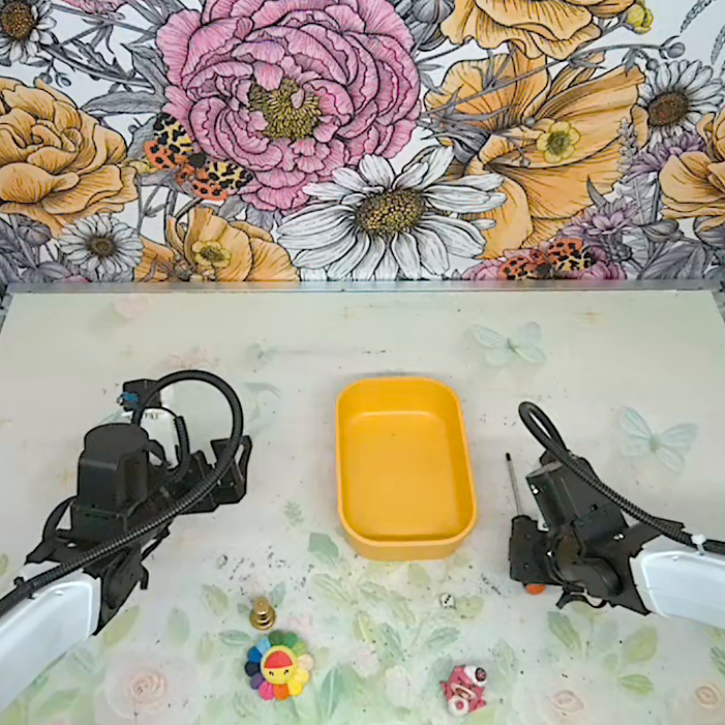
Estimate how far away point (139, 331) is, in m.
1.188
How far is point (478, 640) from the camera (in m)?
0.888
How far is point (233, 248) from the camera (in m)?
1.229
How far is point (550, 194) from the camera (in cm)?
115.2
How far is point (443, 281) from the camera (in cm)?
128.9
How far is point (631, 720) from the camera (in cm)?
83.3
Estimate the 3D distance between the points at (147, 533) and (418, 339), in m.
0.567
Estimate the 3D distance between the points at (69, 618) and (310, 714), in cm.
35.1
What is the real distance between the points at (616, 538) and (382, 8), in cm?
65.7
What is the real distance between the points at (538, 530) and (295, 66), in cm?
63.7
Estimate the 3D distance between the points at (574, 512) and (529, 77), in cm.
57.2
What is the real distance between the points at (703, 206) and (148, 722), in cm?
102.6
